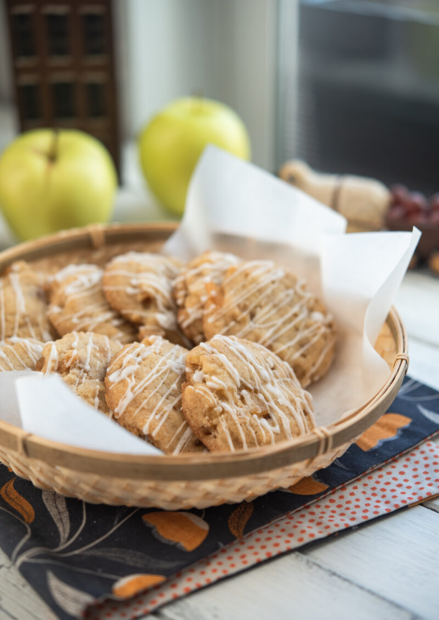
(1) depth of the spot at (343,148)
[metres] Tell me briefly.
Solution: Looks like 0.845 m.
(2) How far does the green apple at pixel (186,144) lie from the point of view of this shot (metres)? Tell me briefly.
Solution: Looks like 0.700 m.
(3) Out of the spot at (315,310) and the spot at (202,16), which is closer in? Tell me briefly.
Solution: The spot at (315,310) is nearer.
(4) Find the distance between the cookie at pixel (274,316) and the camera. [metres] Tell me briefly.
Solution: The camera is 0.499 m from the cookie at pixel (274,316).
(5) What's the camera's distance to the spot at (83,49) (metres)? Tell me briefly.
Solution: It's roughly 0.718 m from the lens.
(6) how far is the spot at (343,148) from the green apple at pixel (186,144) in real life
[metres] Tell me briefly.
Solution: It comes to 0.196 m.
